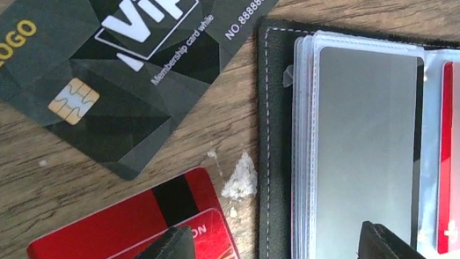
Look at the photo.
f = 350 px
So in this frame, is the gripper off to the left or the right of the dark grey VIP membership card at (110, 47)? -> right
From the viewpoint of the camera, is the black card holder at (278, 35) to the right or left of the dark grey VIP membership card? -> right
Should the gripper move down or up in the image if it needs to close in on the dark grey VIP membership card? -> up
